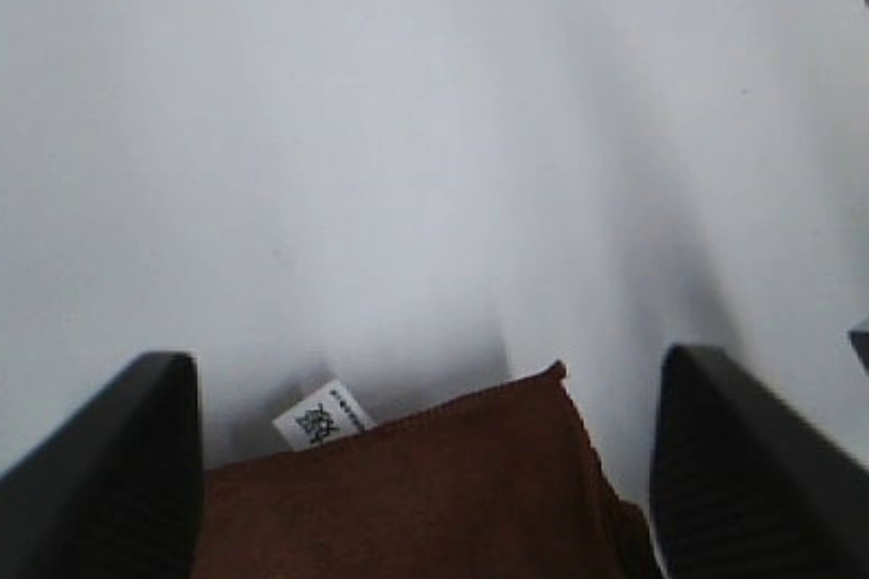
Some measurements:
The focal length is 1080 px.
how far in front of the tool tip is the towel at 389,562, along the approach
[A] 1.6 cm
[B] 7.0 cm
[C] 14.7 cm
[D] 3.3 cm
C
